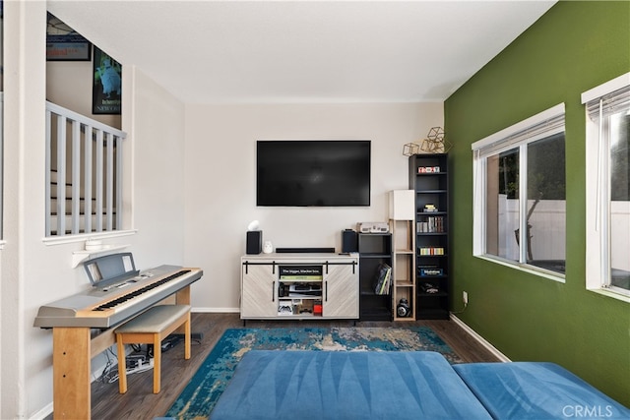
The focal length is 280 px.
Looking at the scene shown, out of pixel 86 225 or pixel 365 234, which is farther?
pixel 365 234

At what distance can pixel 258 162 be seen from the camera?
3.51m

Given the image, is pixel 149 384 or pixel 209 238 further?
pixel 209 238

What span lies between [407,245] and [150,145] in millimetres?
3148

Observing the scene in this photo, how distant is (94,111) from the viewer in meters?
2.78

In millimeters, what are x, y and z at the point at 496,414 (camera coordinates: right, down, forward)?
(761, 858, 1156)

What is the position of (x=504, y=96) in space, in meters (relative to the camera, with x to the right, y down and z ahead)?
(1.62, -0.97, 2.36)

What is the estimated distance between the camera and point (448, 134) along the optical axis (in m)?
3.45

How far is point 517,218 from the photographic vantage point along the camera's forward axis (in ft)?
7.72

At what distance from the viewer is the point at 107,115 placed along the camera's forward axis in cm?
279

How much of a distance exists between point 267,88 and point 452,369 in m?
3.05

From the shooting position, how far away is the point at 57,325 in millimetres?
1601

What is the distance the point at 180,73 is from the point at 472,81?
3.00 metres

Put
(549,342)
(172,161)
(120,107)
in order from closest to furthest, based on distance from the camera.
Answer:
1. (549,342)
2. (120,107)
3. (172,161)

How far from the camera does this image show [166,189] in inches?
124

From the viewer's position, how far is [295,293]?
322 cm

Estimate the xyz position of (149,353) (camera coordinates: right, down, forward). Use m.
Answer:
(-1.46, 1.27, 2.43)

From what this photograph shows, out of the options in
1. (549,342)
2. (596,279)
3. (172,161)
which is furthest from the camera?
(172,161)

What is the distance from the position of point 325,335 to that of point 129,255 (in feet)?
6.61

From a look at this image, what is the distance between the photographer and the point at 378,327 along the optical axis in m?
3.10

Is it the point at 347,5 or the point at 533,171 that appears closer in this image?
the point at 347,5

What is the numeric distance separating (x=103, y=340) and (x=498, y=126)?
11.6 feet

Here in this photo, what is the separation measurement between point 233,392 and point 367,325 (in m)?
2.17
